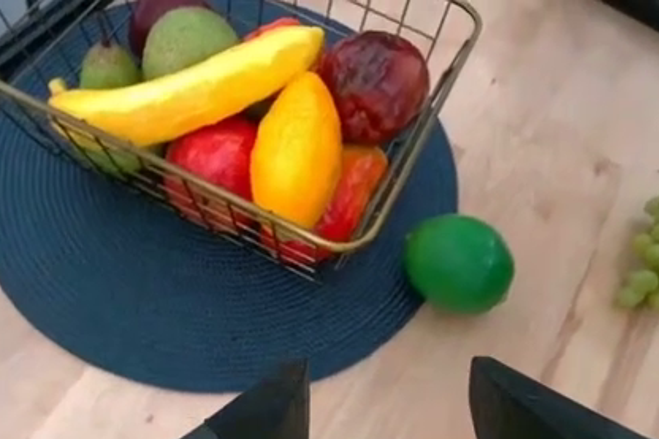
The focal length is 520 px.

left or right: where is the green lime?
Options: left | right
right

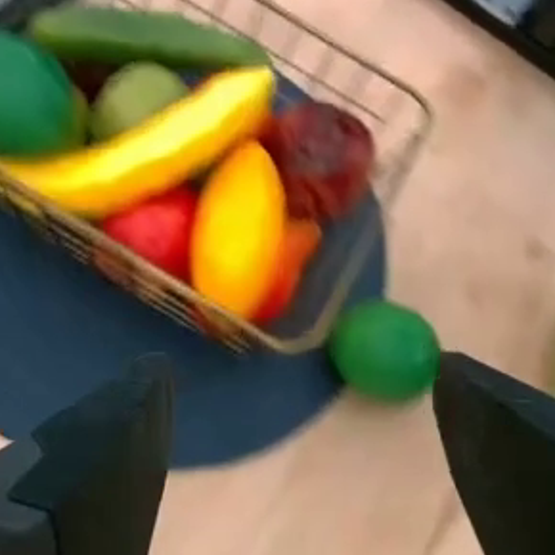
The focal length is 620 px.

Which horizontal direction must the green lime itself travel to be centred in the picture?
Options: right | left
left

